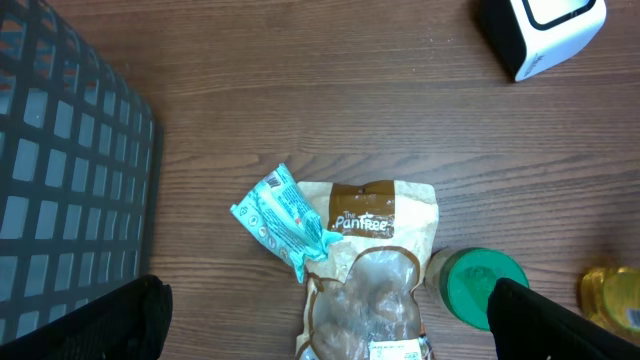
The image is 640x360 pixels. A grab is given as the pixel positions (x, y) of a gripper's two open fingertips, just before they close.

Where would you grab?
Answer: [[254, 250], [317, 196]]

